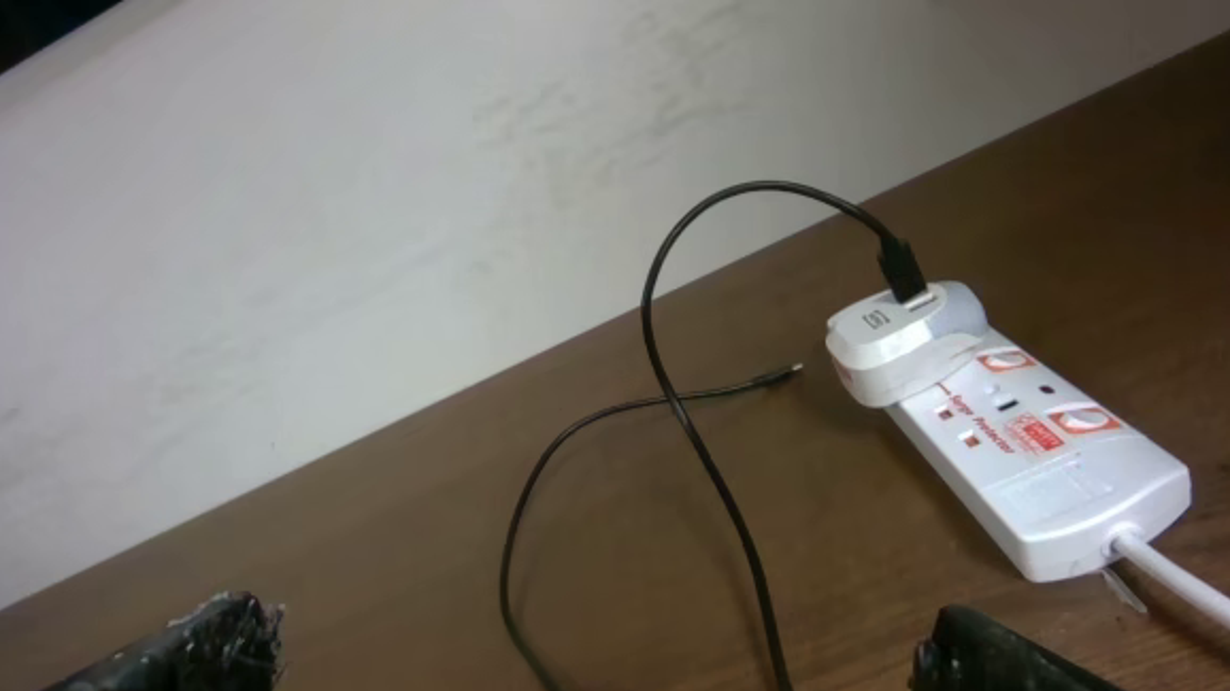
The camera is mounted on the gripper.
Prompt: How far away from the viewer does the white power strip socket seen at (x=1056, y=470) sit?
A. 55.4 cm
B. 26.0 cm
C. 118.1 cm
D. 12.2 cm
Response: B.

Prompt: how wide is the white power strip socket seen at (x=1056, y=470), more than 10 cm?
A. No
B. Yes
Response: A.

